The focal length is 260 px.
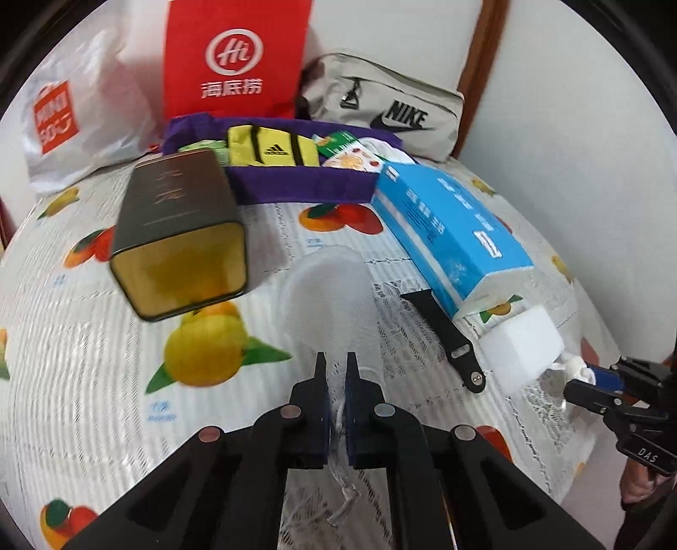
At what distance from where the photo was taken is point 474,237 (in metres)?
0.17

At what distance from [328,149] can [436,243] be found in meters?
0.21

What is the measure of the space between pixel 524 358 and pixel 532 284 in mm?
171

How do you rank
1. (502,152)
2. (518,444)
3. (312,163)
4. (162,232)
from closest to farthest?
(162,232), (518,444), (312,163), (502,152)

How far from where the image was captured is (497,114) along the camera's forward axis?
1.549ft

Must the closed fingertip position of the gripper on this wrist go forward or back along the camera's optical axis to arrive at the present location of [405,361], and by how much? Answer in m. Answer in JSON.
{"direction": "forward", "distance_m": 0.027}

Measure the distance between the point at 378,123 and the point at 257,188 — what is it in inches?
11.68

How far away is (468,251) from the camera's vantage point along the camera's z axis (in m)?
0.16

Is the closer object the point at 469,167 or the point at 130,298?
the point at 130,298

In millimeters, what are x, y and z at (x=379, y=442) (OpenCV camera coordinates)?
(14, 45, 68)

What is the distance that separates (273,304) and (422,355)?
0.10 m

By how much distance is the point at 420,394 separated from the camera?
144mm

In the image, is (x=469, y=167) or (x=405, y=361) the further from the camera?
(x=469, y=167)

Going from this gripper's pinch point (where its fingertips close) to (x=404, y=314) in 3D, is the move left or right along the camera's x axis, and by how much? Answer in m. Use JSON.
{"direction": "right", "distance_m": 0.051}

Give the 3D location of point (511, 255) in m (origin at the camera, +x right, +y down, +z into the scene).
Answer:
(0.137, -0.030, 0.167)

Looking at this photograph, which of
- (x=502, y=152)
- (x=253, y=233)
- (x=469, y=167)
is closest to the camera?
(x=253, y=233)

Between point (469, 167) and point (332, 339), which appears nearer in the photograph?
point (332, 339)

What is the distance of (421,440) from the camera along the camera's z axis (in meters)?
0.06

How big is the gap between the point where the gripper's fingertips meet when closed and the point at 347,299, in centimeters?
3.8

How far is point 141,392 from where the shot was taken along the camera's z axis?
108 mm

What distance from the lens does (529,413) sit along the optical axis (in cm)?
14.3

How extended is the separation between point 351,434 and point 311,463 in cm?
1.5

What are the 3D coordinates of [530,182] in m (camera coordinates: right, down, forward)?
(0.490, -0.279, 0.467)

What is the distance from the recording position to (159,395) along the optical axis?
0.364ft

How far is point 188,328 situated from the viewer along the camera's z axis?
14.2cm

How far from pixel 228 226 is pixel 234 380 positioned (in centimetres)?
8.2

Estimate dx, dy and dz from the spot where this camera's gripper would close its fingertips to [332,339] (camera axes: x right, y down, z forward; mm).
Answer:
(-1, -12, 0)
